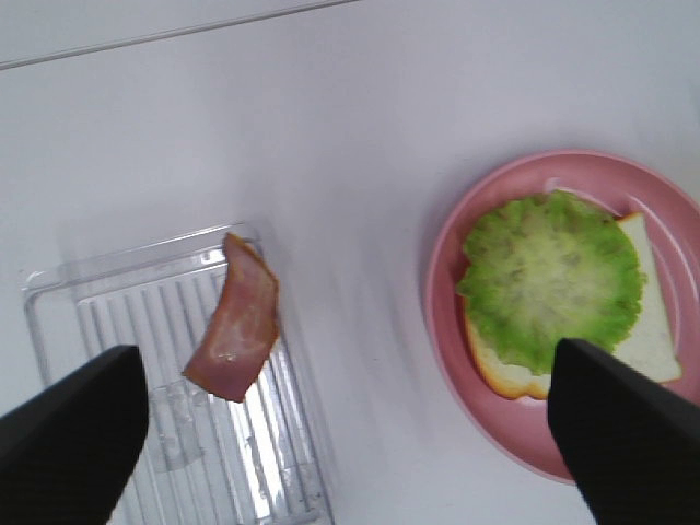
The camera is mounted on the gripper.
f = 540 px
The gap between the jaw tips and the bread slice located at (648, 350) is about 11.8 in.
